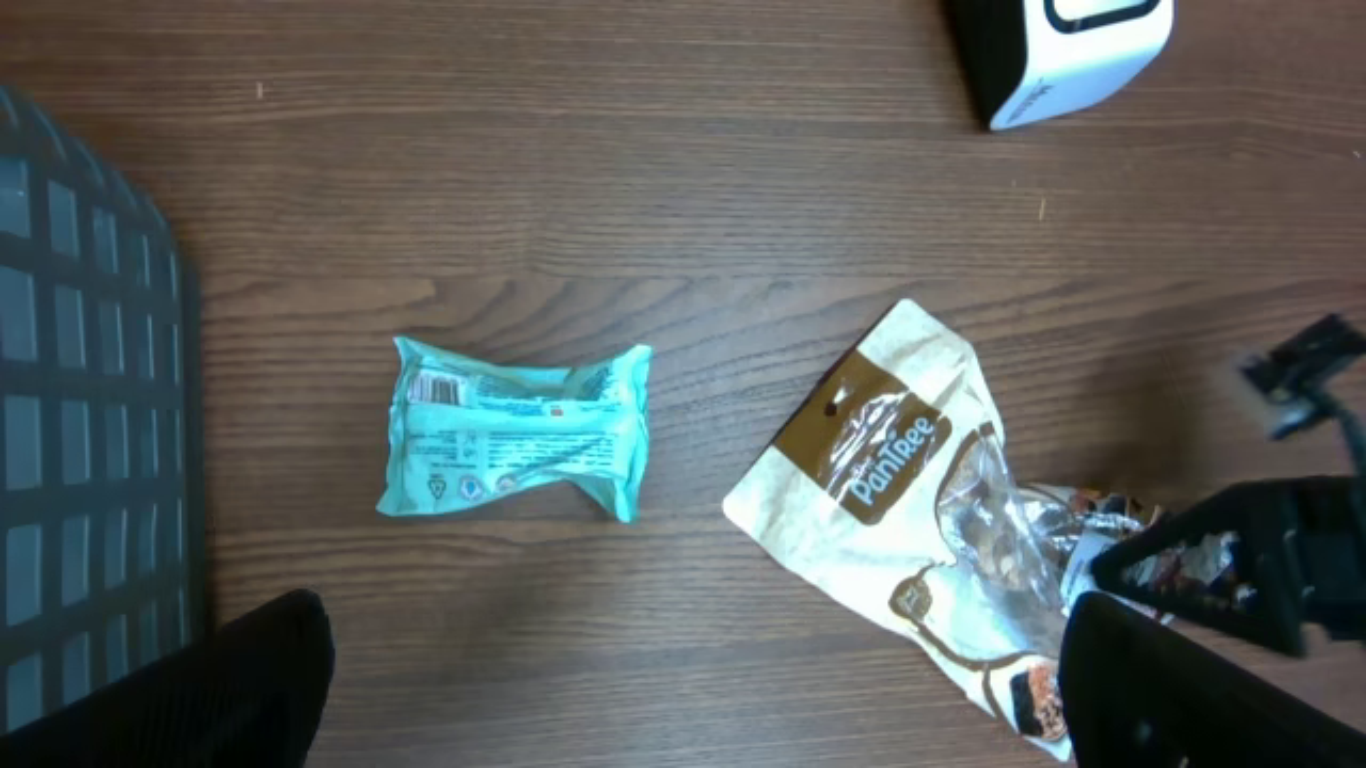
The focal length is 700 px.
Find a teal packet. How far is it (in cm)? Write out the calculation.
Pixel: (500, 429)
Edges: (390, 426), (648, 435)
Size in the image = sqrt((648 - 390)**2 + (435 - 426)**2) = 258 px
Physical size ~ 12.3 cm
Depth = focal length * physical size / size in the image = 700 * 12.3 / 258 = 33.4 cm
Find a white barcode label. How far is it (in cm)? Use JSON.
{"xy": [434, 387], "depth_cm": 32.2}
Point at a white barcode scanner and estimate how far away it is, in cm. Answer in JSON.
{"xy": [1055, 52], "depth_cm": 34.7}
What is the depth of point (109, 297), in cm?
24.1
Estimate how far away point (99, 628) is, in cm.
22.2
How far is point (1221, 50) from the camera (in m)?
0.437
